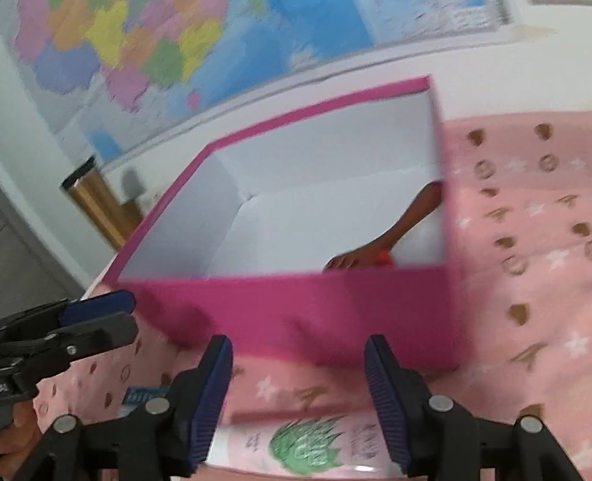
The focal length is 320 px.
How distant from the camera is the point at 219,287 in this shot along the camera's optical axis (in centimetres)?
18.4

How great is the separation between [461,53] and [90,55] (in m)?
0.575

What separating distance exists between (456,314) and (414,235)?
140 millimetres

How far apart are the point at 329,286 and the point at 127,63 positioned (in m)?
0.500

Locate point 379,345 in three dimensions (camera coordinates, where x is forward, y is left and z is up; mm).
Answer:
(103, -28, -35)

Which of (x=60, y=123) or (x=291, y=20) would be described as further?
(x=60, y=123)

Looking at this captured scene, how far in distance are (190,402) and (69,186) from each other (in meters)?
0.549

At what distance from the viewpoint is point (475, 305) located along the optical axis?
203mm

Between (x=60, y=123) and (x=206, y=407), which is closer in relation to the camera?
(x=206, y=407)

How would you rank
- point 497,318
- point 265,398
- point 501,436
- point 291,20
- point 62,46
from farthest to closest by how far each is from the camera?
point 62,46
point 291,20
point 265,398
point 497,318
point 501,436

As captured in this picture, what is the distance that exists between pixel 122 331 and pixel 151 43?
424 mm

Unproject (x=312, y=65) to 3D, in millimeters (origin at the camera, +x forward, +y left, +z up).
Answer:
(336, -19, 203)

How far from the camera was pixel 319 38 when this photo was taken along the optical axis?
30.8cm

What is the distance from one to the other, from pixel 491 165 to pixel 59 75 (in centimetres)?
77.8

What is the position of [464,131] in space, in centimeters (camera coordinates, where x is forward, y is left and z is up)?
(29.5, -17.7, 11.8)

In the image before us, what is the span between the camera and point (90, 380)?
0.326 m

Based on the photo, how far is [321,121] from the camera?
1.120 ft

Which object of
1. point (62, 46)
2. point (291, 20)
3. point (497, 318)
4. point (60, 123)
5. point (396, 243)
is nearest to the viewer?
point (497, 318)

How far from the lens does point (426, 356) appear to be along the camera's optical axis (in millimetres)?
174

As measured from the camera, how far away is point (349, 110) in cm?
32.0

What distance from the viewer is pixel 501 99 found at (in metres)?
0.269

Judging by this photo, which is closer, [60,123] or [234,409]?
[234,409]

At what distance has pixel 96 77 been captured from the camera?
456mm
